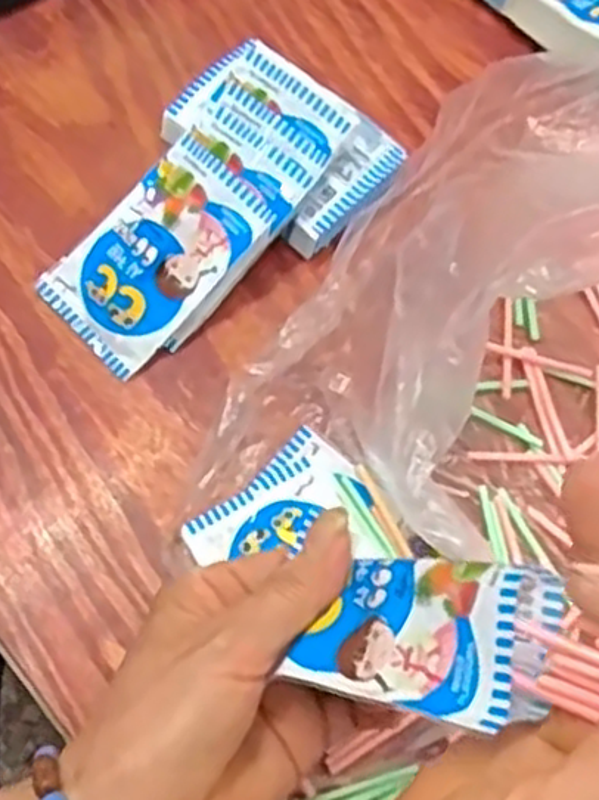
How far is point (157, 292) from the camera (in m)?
0.435
